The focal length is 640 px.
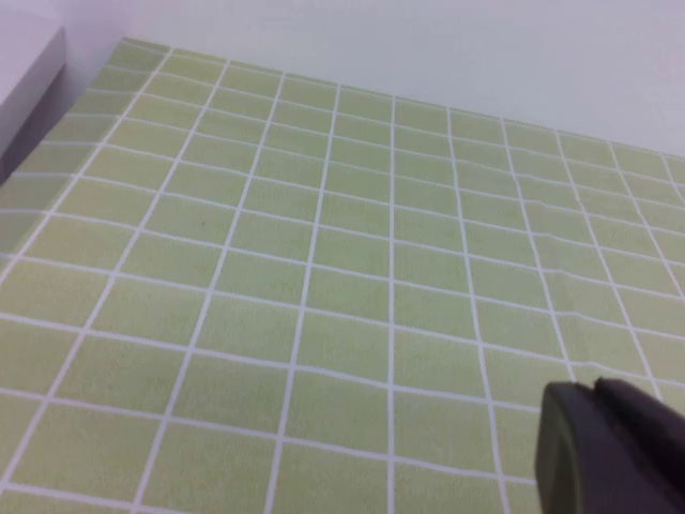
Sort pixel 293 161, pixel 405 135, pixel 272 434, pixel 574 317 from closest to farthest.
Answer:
pixel 272 434 < pixel 574 317 < pixel 293 161 < pixel 405 135

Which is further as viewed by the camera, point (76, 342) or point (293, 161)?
point (293, 161)

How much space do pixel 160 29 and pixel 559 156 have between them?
375mm

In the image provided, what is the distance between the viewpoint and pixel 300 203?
45.2 cm

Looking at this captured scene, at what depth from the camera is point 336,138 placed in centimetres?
53.2

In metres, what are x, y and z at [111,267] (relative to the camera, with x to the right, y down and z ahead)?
(-0.129, 0.001, 0.370)

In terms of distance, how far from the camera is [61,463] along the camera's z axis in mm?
276

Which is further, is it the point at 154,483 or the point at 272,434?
the point at 272,434

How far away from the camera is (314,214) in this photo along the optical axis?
44.6cm

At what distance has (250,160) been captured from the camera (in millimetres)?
483

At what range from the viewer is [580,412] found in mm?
97

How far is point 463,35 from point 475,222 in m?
0.191

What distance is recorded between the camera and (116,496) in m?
0.270

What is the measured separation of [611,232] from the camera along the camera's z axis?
49.9cm

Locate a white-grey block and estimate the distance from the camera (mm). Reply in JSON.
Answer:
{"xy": [27, 74], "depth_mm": 511}

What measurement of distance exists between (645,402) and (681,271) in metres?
0.426

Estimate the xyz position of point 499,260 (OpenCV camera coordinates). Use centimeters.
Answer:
(11.1, -0.3, 44.5)

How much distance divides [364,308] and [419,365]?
0.049m
